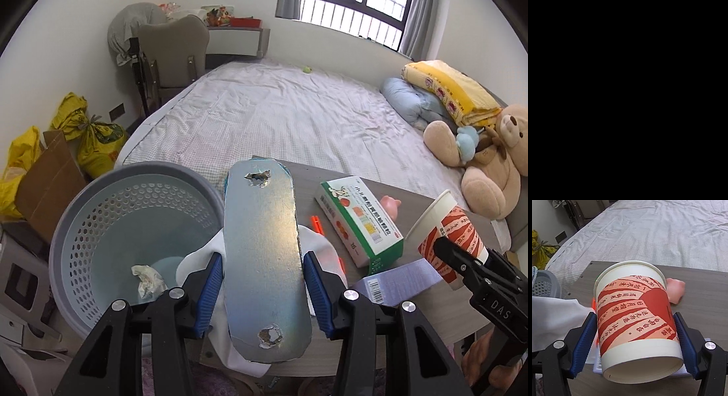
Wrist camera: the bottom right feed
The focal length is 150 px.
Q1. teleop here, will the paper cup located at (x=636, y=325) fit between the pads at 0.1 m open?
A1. Yes

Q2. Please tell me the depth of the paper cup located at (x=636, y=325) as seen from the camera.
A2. 8.4 cm

